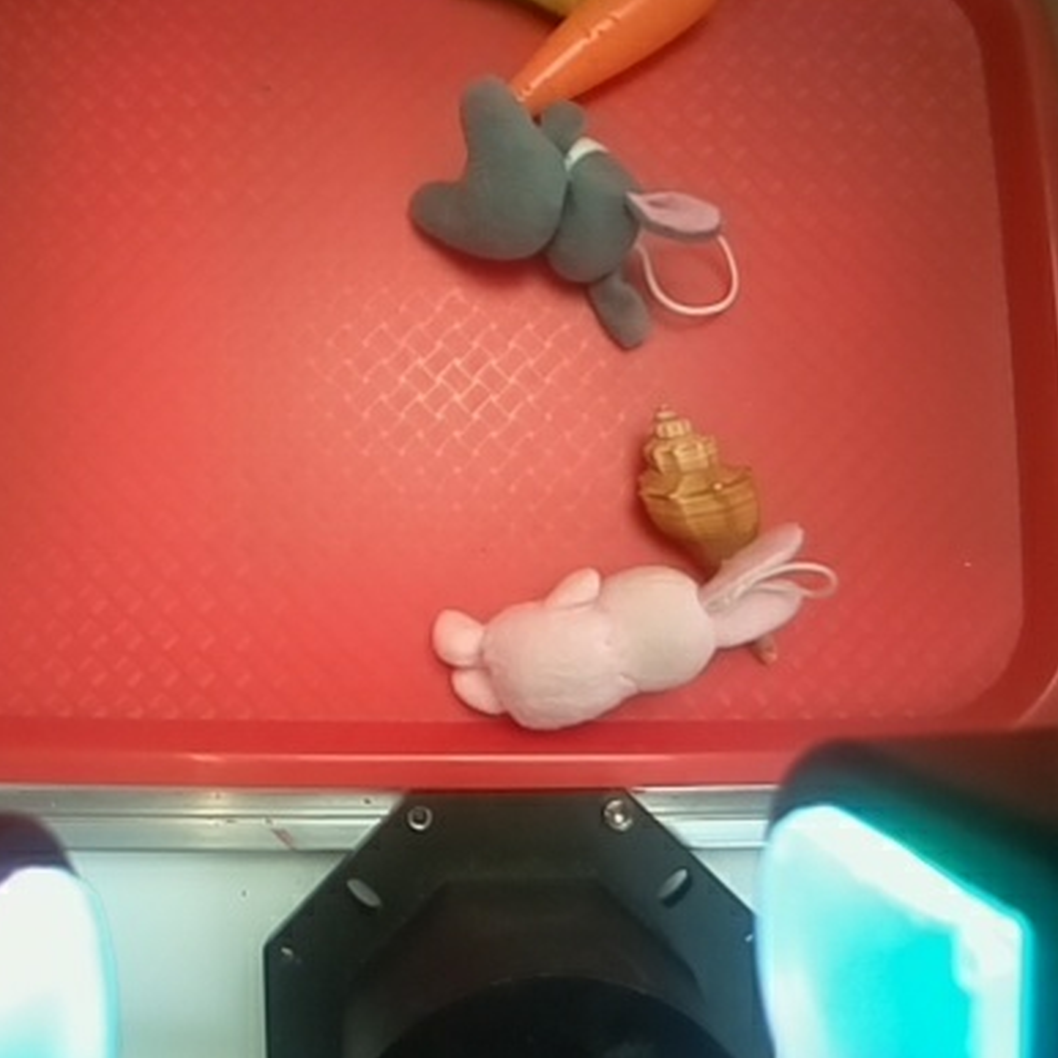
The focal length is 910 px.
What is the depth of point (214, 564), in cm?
28.3
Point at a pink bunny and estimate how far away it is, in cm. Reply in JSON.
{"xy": [605, 641], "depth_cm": 25.2}
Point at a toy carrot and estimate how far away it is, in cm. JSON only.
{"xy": [621, 20], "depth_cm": 27.9}
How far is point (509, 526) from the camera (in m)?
0.286
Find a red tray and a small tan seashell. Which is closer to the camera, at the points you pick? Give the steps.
Red tray: pixel (162, 299), depth ≈ 28.8 cm
Small tan seashell: pixel (698, 490), depth ≈ 26.1 cm
Compare the depths: 26.1 < 28.8
Closer to the camera: small tan seashell
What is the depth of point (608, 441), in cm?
28.8
